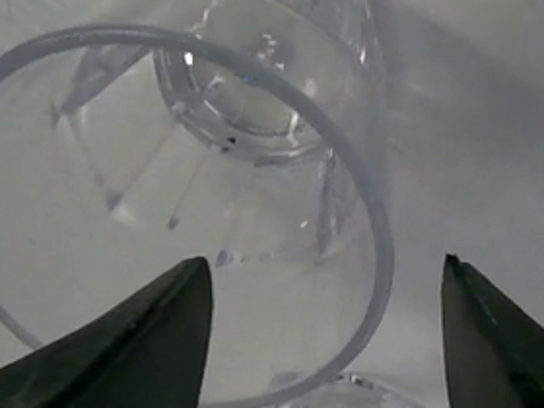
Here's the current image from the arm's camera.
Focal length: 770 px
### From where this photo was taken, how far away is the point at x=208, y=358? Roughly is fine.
0.28 metres

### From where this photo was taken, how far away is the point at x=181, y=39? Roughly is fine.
0.21 metres

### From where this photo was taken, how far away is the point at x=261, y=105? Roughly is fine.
0.22 metres

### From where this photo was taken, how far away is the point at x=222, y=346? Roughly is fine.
0.28 metres

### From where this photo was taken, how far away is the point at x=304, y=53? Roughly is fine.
0.21 metres

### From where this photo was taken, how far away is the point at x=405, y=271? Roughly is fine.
0.24 metres

